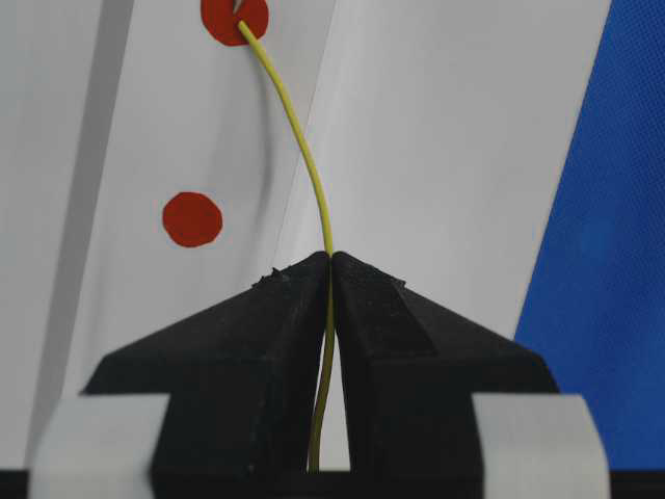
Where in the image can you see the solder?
(302, 146)

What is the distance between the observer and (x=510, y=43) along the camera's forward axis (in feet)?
0.703

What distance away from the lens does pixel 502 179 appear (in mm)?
221

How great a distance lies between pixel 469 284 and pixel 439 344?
0.472 feet

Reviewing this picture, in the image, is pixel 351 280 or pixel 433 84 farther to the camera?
pixel 433 84

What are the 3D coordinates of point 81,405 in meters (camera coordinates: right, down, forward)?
(-0.025, 0.017, 0.069)

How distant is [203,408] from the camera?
0.223 ft

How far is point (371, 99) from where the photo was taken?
8.43 inches

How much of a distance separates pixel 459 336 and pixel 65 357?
16.5 centimetres

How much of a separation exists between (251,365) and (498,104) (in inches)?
6.67

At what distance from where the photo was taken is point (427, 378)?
7.3cm

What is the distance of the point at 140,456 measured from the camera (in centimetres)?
6.3

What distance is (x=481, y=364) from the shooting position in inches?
2.94

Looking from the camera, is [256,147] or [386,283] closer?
[386,283]

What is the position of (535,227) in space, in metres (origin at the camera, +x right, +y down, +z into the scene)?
(0.073, -0.006, 0.225)

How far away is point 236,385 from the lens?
71mm

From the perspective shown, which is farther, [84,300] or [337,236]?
[337,236]

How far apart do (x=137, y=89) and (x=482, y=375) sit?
14.0 cm
